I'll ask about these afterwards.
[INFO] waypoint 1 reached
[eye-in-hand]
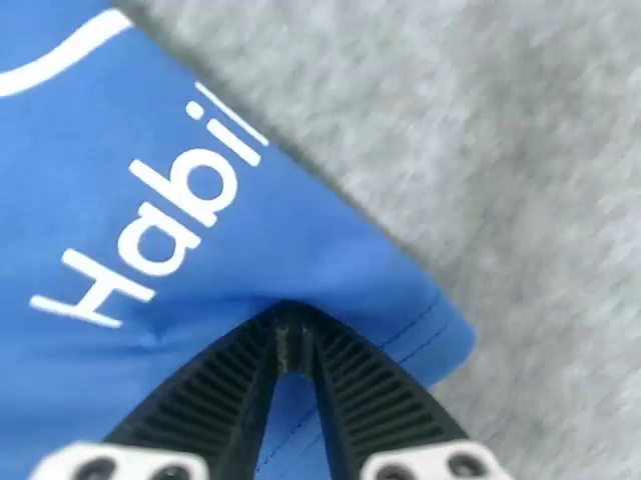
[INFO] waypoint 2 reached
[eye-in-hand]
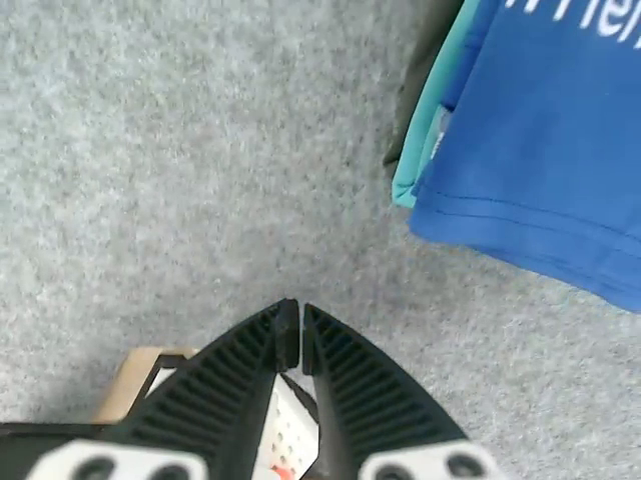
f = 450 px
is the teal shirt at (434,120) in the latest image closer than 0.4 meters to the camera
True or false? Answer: True.
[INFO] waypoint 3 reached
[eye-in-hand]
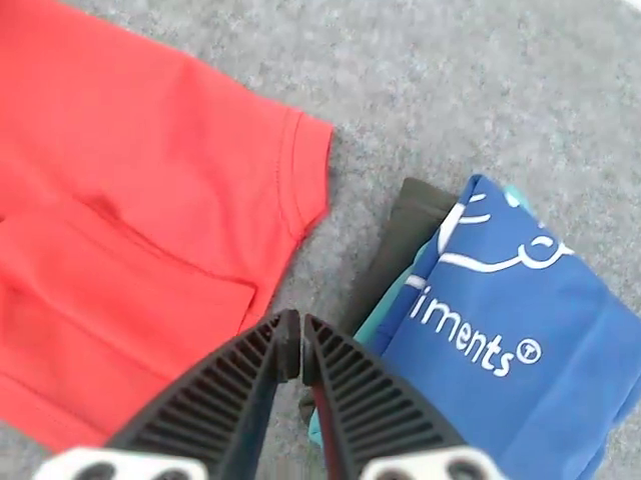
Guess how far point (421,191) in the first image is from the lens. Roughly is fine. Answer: 0.12 meters.
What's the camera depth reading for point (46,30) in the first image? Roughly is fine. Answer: 0.09 meters.
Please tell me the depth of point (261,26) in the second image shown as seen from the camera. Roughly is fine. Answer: 0.18 meters.
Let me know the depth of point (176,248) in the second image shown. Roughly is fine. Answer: 0.22 meters.
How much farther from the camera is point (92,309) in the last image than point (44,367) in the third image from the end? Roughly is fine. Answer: 0.10 meters.
